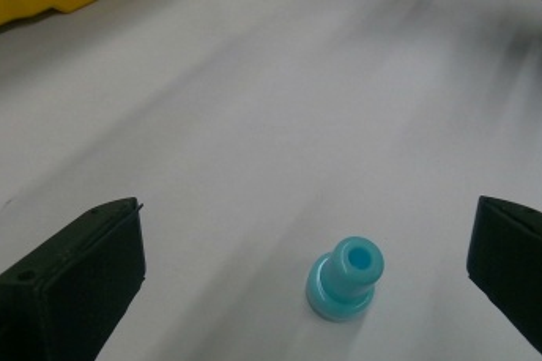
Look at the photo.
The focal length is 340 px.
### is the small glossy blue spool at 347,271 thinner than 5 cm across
yes

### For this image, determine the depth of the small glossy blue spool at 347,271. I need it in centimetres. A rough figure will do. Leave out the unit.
11

